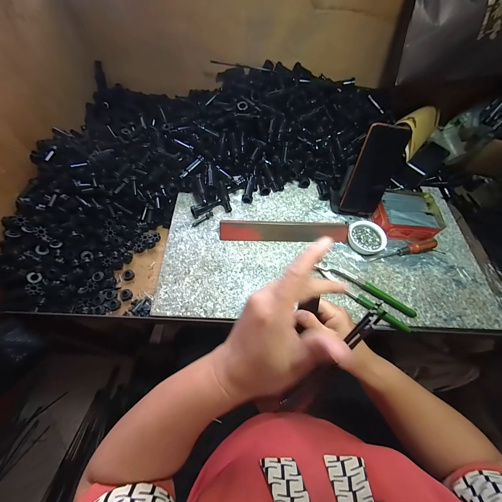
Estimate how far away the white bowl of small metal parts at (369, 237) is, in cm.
47.4
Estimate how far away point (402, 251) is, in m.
0.454
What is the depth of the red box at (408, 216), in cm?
50.2
